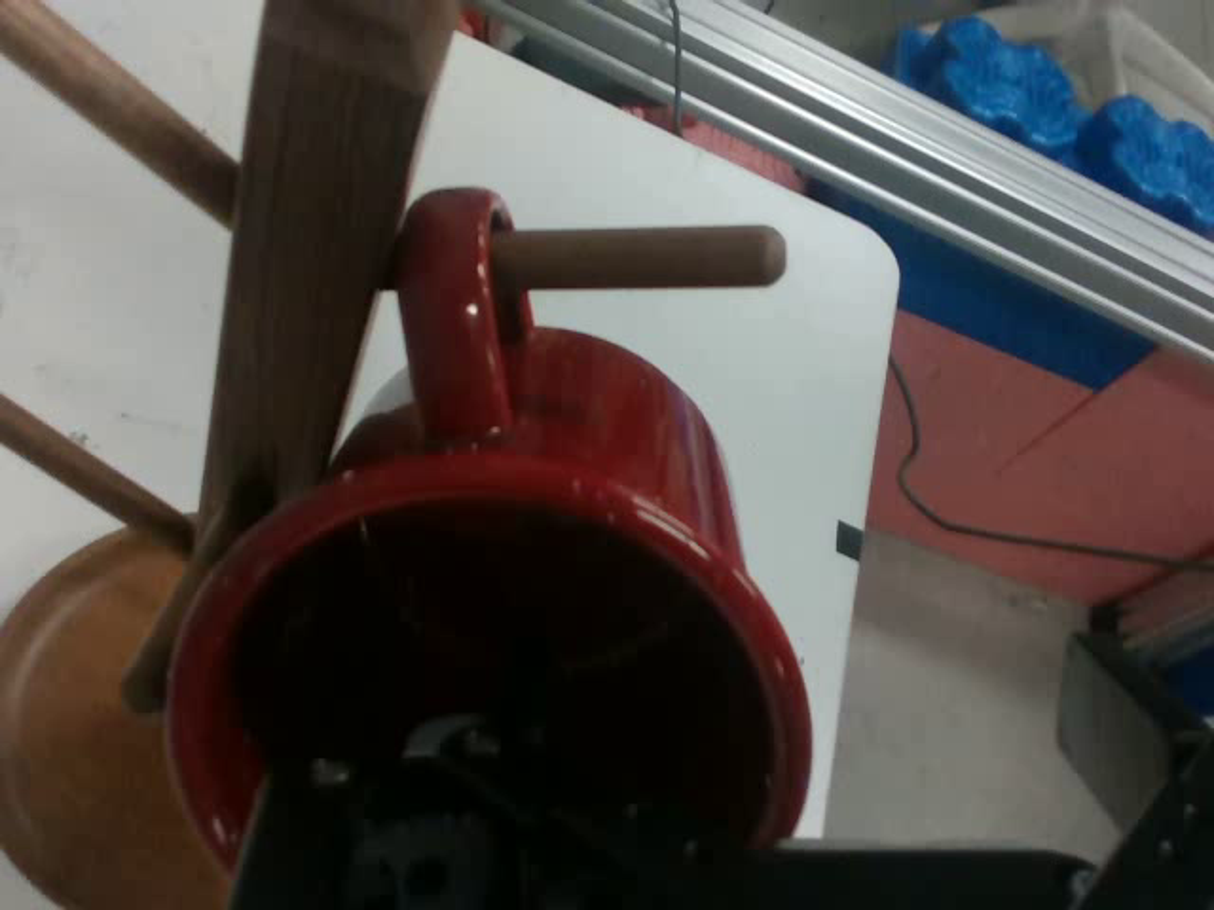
Let me know the length of the peg seen at 645,256. In cm, please. Reply in plain English.
Answer: 4.5 cm end to end.
